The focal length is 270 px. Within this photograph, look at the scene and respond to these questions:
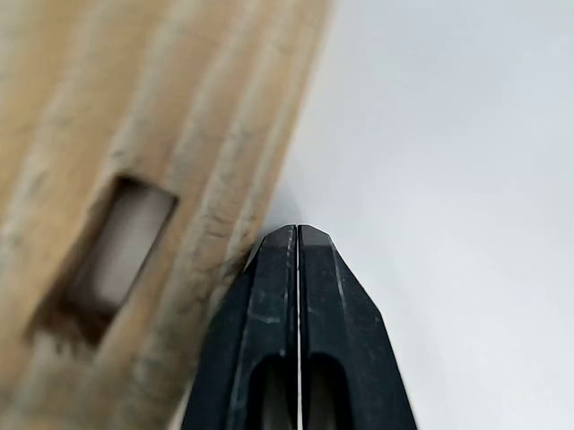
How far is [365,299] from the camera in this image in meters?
0.06

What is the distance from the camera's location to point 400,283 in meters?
0.10

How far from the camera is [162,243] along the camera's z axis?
7.4 centimetres

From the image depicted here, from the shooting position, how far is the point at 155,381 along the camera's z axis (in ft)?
0.22

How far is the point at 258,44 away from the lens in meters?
0.09

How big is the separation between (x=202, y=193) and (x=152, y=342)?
0.04 m

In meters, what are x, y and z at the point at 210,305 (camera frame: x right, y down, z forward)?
(-0.023, 0.023, 0.076)

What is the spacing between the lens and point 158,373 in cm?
6.9

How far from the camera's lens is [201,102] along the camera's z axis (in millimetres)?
79

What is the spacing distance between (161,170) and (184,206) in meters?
0.01

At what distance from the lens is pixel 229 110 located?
0.08 metres

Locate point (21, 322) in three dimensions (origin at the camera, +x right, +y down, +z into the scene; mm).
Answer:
(-62, 23, 61)

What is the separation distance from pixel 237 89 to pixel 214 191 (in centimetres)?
3.3

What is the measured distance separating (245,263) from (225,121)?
43 mm

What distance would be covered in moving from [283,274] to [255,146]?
4.5cm

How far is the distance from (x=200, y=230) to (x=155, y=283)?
0.059 feet

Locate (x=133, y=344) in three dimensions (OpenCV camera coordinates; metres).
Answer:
(-0.040, 0.030, 0.068)

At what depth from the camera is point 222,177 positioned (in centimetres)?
8.1
